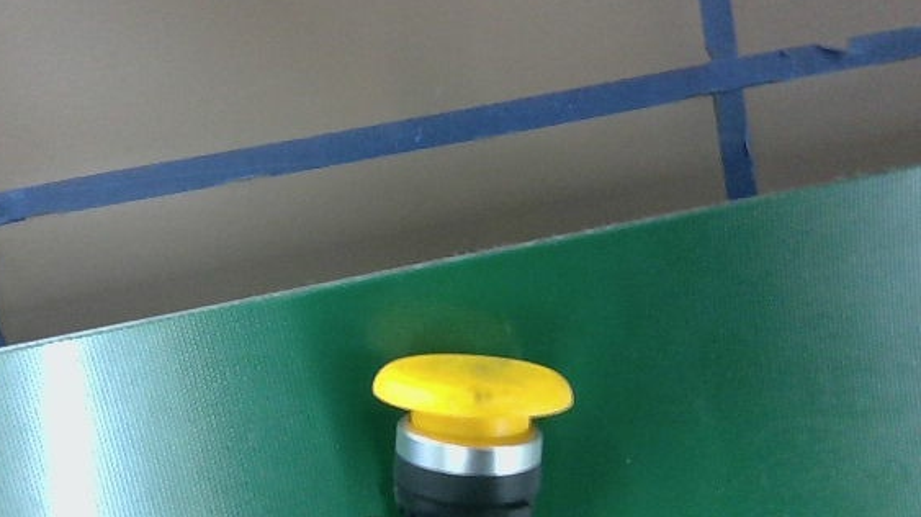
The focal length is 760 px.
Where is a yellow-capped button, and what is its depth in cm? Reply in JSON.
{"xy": [465, 400], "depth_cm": 15.2}
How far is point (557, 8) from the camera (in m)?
0.241
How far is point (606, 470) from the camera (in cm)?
17.9
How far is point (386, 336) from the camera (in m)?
0.175
